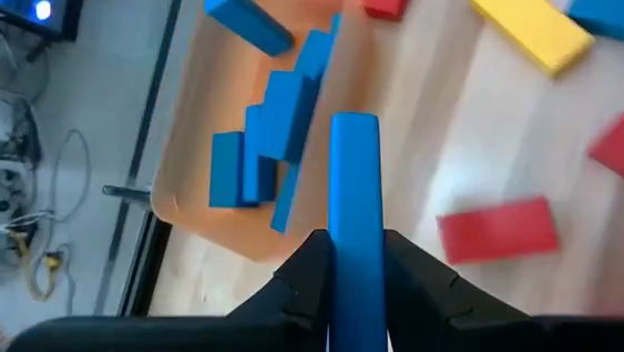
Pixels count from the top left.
If the blue block @ (229, 6) tows the yellow block @ (553, 39) behind it, which way is the pair heading in the image, left or right?
Answer:
Left
Approaching the blue block @ (229, 6) to sweep it apart from the red block @ (505, 231): come at it from the left or right, in camera terms?
Answer:
Right
If the photo were a map with north at the top, would the red block @ (505, 231) be north of the yellow block @ (553, 39)?
Answer:
No
Cutting away the image from the bottom up, is the red block @ (505, 231) gone before the yellow block @ (553, 39)?
Answer:
Yes
